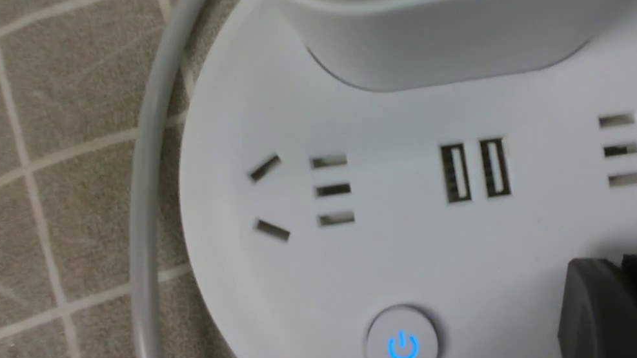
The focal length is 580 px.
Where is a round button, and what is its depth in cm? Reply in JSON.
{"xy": [403, 342], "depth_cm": 12.2}
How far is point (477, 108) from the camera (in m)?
0.127
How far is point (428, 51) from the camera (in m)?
0.096
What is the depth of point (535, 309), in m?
0.123
